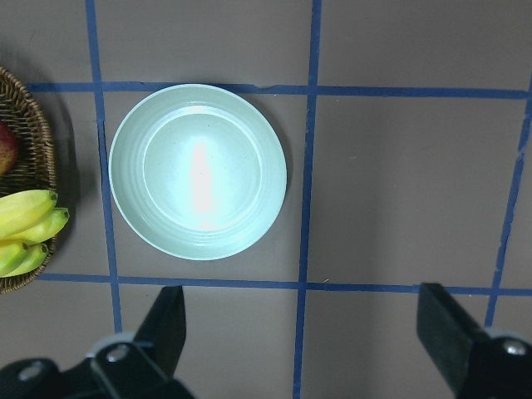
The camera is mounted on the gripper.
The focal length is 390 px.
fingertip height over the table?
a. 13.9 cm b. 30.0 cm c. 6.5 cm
b.
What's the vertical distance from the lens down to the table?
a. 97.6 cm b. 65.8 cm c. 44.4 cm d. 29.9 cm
c.
